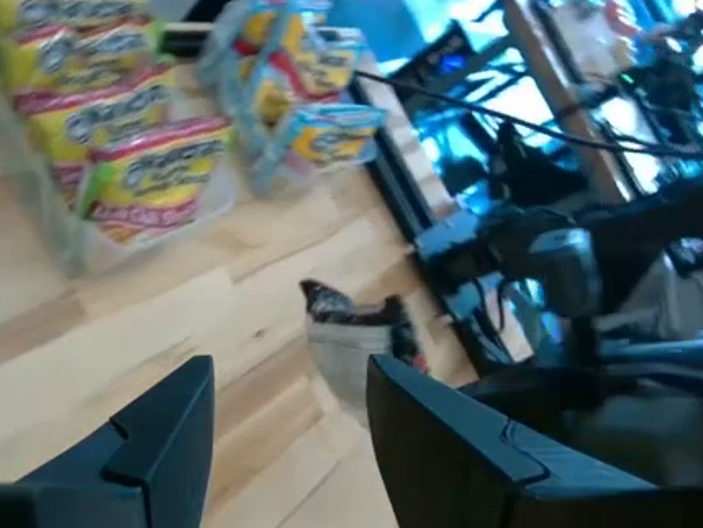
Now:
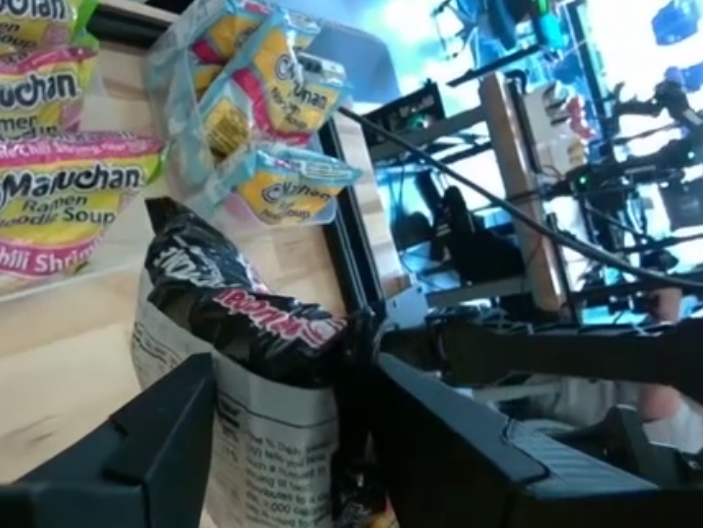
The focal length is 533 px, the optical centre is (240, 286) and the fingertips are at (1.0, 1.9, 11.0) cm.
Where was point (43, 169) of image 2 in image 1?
[161, 148]
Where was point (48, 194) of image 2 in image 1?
[166, 166]
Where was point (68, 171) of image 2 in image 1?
[176, 147]
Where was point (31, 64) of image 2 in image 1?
[136, 82]
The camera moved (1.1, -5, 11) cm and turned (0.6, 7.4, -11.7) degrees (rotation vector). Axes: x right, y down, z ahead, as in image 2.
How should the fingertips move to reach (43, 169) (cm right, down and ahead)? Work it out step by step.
Match in image 1: (161, 148)
Lens distortion: small
Corrected for the turn = (161, 148) rotated by (-0.6, -7.4, 11.7) degrees = (120, 130)
Disparity in x = 120 - 43 = 77 px
Pixels from centre = 120 - 240 = -120 px
Depth = (focal length * move right - pixels from centre * move ahead) / disparity = (533 * 1.1 - (-120) * 11) / 77 = (586.3 - (-1320)) / 77 = 1906.3 / 77 = 24.8 cm
Right of the camera = (x - centre x) * depth / focal length = (43 - 240) * 24.8 / 533 = -9.2 cm
Down from the camera = (y - centre y) * depth / focal length = (169 - 286) * 24.8 / 533 = -5.4 cm
Offset = (right, down, depth) - fingertips = (-9.2, -5.4, 24.8) - (1.0, 1.9, 11.0) = (-10.2, -7.3, 13.8) cm
Between the fingers? no
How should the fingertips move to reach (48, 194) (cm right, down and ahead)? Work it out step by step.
Match in image 1: (166, 166)
Lens distortion: small
Corrected for the turn = (166, 166) rotated by (-0.6, -7.4, 11.7) degrees = (121, 149)
Disparity in x = 121 - 48 = 73 px
Pixels from centre = 121 - 240 = -119 px
Depth = (focal length * move right - pixels from centre * move ahead) / disparity = (533 * 1.1 - (-119) * 11) / 73 = (586.3 - (-1309)) / 73 = 1895.3 / 73 = 26.0 cm
Right of the camera = (x - centre x) * depth / focal length = (48 - 240) * 26.0 / 533 = -9.4 cm
Down from the camera = (y - centre y) * depth / focal length = (194 - 286) * 26.0 / 533 = -4.5 cm
Offset = (right, down, depth) - fingertips = (-9.4, -4.5, 26.0) - (1.0, 1.9, 11.0) = (-10.4, -6.4, 15.0) cm
Between the fingers? no
